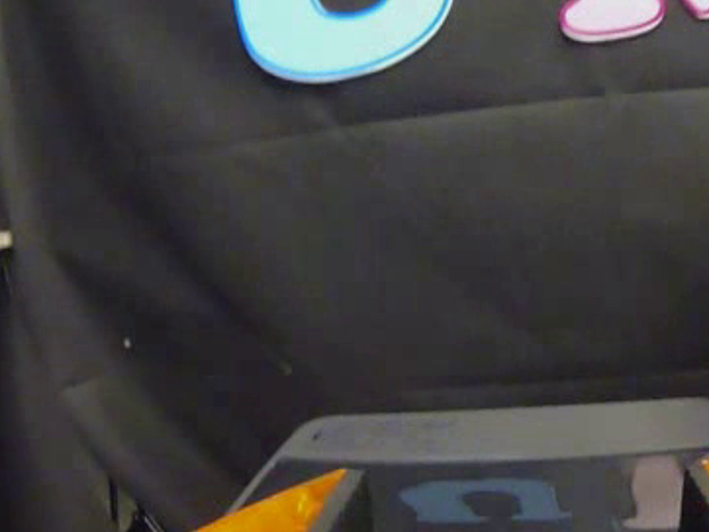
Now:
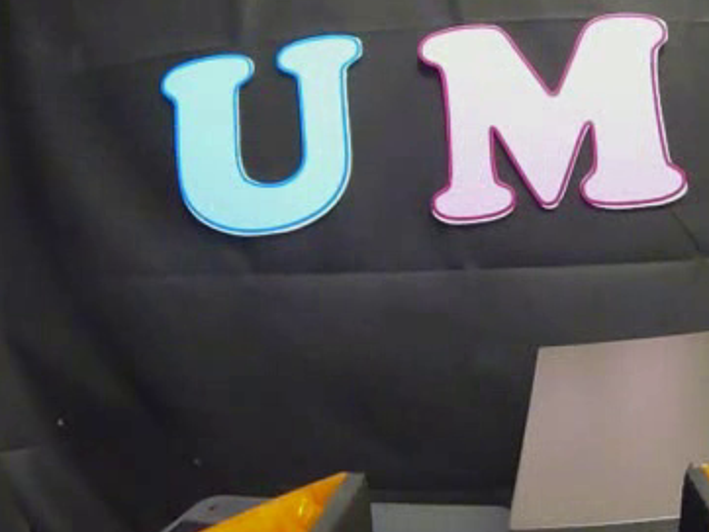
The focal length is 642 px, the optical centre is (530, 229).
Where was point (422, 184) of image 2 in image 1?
out of view
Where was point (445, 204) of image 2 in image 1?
[577, 17]
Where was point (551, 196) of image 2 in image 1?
[706, 4]
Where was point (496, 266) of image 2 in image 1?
[647, 90]
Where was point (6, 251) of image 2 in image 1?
[45, 152]
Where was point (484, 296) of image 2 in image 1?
[635, 127]
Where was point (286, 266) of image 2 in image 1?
[384, 112]
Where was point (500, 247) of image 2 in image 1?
[649, 67]
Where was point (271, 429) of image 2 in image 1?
[379, 314]
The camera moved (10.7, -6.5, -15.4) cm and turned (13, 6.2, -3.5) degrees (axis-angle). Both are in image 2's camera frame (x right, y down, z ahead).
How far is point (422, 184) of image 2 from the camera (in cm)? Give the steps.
Same point in image 1: out of view, so can't triangulate
Depth ≈ 88.4 cm
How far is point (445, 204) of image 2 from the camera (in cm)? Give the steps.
Same point in image 1: (577, 17)
Lens distortion: too large to triangulate
Depth ≈ 88.4 cm
